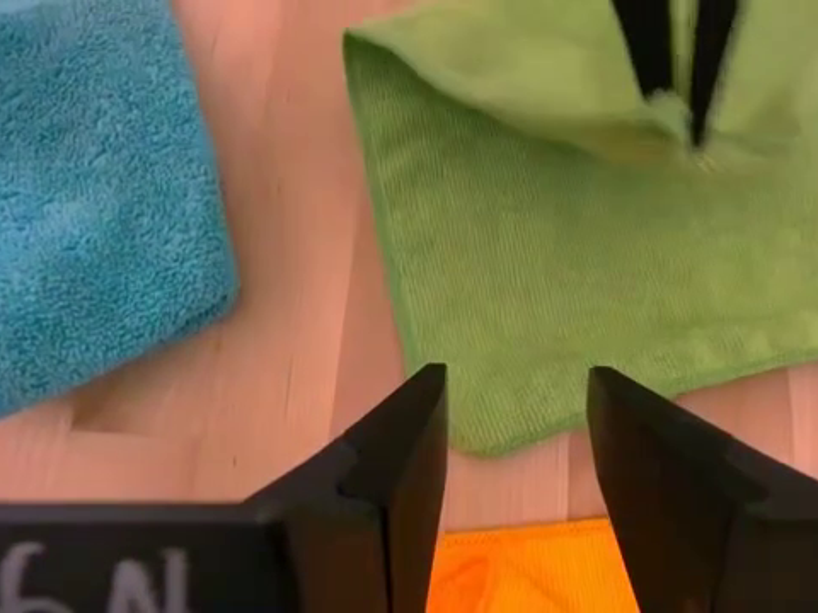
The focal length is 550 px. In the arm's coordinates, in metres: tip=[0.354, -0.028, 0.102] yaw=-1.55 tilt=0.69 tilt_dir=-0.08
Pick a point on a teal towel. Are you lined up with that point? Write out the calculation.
Teal towel: at (80, 256)
Spot straight below the gripper: (478, 445)
Error right in the picture ≈ -0.135 m
Error up in the picture ≈ 0.057 m
Picture right, in the arm's axes = (cos(yaw), sin(yaw)) = (cos(-1.55), sin(-1.55)) = (0.021, -1.000)
Picture up, in the arm's axes = (-sin(yaw), cos(yaw)) = (1.000, 0.021)
Move = error right · picture right + error up · picture up = -0.135 · (0.021, -1.000) + 0.057 · (1.000, 0.021) = (0.054, 0.136) m
Target = tip + move = (0.354, -0.028) + (0.054, 0.136) = (0.408, 0.108) m
Distance to move = √(0.054² + 0.136²) = 0.146 m
Lined up (within 0.02 m)? 0.146 ≥ 0.02, so no
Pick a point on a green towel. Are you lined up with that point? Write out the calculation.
Green towel: at (592, 247)
Spot straight below the gripper: (478, 445)
Error right in the picture ≈ 0.047 m
Error up in the picture ≈ 0.081 m
Picture right, in the arm's axes = (cos(yaw), sin(yaw)) = (cos(-1.55), sin(-1.55)) = (0.021, -1.000)
Picture up, in the arm's axes = (-sin(yaw), cos(yaw)) = (1.000, 0.021)
Move = error right · picture right + error up · picture up = 0.047 · (0.021, -1.000) + 0.081 · (1.000, 0.021) = (0.082, -0.045) m
Target = tip + move = (0.354, -0.028) + (0.082, -0.045) = (0.436, -0.073) m
Distance to move = √(0.082² + (-0.045)²) = 0.094 m
Lined up (within 0.02 m)? 0.094 ≥ 0.02, so no
